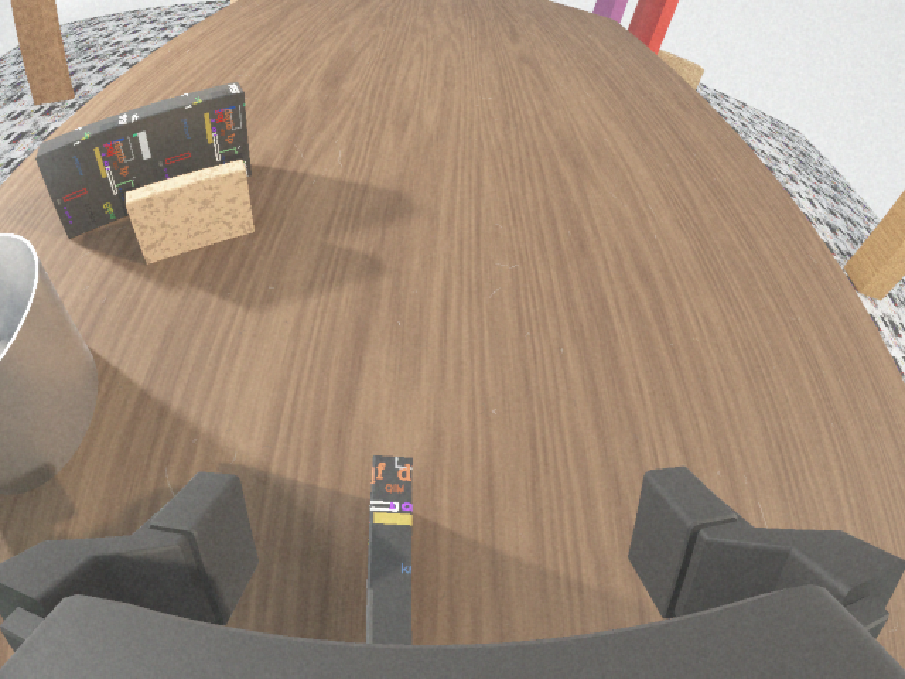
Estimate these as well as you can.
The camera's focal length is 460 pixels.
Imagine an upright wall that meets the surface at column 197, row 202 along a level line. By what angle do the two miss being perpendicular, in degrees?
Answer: 90
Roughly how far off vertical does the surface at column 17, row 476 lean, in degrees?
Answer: 3
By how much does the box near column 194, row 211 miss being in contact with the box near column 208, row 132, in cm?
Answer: 4.9
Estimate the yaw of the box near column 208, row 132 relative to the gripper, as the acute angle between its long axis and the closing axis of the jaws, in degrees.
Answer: 32
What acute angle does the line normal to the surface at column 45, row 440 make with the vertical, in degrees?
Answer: 87
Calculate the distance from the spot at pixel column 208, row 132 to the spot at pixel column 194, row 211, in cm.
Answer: 7.1
